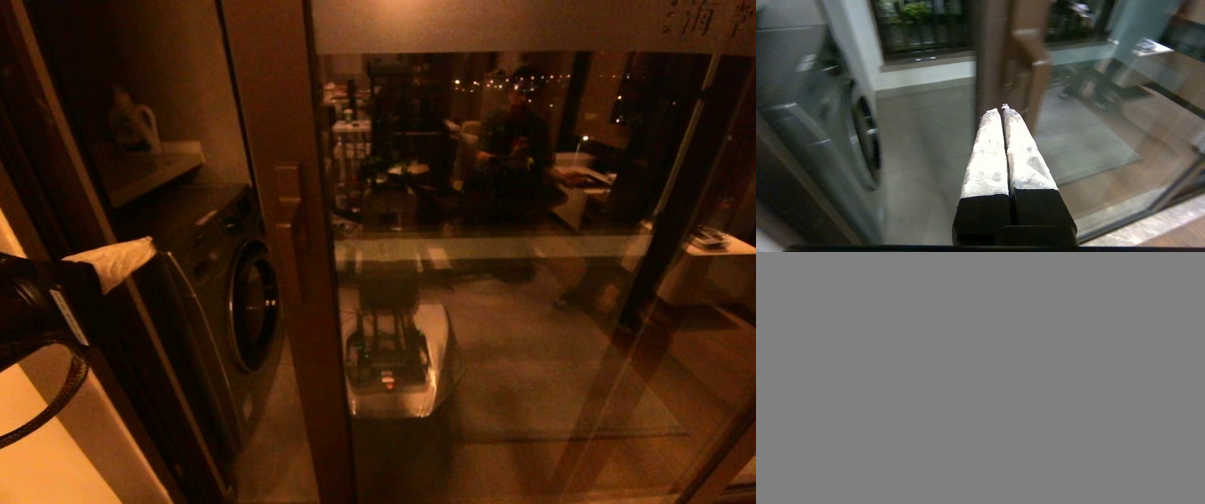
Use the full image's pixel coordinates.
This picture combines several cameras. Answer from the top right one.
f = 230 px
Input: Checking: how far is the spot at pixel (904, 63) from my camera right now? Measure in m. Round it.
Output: 2.14 metres
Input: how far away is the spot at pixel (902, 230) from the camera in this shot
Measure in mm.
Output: 1191 millimetres
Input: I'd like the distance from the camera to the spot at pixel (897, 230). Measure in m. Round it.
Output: 1.19 metres
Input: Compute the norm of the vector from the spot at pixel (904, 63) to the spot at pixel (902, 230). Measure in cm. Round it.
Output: 152 centimetres
